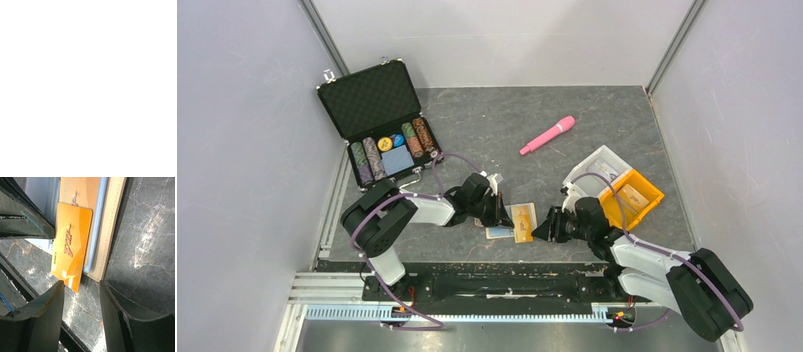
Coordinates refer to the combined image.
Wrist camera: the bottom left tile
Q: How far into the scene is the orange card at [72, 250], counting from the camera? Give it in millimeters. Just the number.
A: 164
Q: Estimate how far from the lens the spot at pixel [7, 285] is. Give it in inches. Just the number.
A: 12.5
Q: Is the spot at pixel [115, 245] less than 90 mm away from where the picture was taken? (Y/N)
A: N
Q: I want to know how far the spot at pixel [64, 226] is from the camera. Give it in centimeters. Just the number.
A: 16.7
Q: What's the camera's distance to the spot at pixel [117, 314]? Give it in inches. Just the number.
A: 2.9
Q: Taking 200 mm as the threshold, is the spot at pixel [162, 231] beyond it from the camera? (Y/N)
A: N
